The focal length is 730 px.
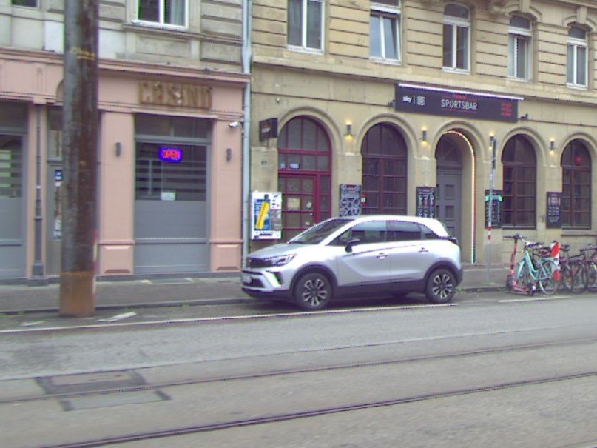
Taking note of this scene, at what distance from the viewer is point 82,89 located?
11.6 m

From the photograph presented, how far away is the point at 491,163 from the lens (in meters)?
19.5

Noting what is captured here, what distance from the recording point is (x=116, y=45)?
15.3m

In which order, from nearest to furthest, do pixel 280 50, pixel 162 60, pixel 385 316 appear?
pixel 385 316 < pixel 162 60 < pixel 280 50

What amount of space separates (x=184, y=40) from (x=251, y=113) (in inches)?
81.9

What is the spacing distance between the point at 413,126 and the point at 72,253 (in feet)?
32.3

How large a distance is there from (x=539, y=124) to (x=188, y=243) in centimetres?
1051

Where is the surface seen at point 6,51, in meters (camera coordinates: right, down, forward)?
(-5.48, -3.16, 14.58)

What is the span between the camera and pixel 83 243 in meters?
11.6

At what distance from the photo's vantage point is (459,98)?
18984mm

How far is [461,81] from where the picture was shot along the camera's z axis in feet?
62.9

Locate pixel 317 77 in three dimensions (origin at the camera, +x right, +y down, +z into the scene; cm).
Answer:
(49, -336, 1738)

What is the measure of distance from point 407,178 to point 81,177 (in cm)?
921

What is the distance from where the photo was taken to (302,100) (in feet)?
57.0

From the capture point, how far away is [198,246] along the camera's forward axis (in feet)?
54.6

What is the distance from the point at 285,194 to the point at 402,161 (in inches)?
129

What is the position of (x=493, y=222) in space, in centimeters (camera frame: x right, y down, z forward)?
(537, -3, 1954)

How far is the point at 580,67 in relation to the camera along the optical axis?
21.1 metres

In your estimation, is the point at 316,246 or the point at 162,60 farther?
the point at 162,60

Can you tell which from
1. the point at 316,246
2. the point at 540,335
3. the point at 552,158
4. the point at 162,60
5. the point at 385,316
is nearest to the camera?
the point at 540,335

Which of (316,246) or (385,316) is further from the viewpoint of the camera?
(316,246)

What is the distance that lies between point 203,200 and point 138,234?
1572 millimetres
